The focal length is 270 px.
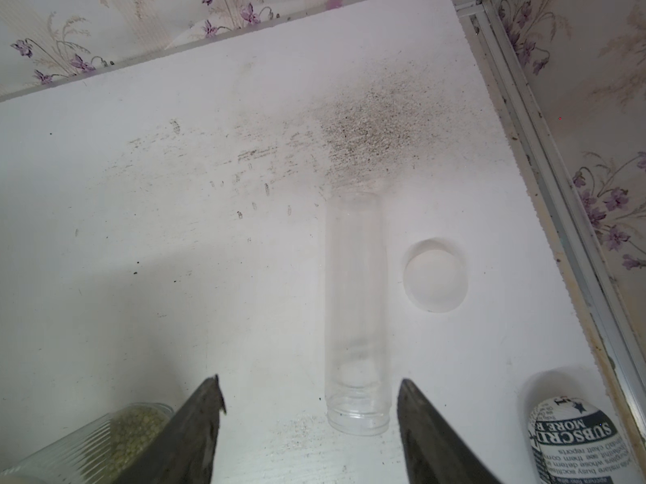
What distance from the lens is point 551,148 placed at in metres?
0.353

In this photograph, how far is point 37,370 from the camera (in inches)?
10.35

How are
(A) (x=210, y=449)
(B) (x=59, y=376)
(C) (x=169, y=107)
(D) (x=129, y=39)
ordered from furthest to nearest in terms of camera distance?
(D) (x=129, y=39)
(C) (x=169, y=107)
(B) (x=59, y=376)
(A) (x=210, y=449)

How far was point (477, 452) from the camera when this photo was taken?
0.248m

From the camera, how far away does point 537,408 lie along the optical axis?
23.8 cm

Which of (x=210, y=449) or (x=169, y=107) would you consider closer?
(x=210, y=449)

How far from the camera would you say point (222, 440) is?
0.251m

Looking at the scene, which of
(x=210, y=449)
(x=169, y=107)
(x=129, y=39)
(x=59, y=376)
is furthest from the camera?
(x=129, y=39)

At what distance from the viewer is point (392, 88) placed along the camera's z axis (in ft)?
1.037

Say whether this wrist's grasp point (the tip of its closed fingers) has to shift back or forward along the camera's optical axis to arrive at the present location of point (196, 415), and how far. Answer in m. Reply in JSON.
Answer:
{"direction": "back", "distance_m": 0.020}

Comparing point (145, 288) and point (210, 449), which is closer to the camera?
point (210, 449)

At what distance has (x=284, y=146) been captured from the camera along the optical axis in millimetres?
305

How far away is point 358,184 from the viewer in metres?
0.295

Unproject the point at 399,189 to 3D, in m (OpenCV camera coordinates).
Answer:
(0.081, -0.052, 0.294)

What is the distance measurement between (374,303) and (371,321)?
0.017m

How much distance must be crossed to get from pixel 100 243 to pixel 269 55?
0.283 metres

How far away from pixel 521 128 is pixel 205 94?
37.5cm

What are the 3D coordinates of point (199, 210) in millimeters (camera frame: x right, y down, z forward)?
(-137, -33, 292)

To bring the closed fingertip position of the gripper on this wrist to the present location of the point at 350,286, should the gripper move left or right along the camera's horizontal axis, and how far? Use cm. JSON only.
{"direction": "right", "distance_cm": 3.2}

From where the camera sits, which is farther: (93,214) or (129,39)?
(129,39)

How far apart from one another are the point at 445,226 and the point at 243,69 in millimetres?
290

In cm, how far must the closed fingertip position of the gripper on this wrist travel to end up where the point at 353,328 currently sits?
17.8

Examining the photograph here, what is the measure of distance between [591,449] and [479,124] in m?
0.282

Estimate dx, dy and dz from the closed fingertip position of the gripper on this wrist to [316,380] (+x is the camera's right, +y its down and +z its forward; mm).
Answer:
(-1, 73, 164)

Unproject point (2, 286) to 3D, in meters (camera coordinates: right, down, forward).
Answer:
(-0.353, 0.046, 0.279)

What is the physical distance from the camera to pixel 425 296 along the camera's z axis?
0.273 m

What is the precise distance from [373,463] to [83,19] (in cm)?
56.3
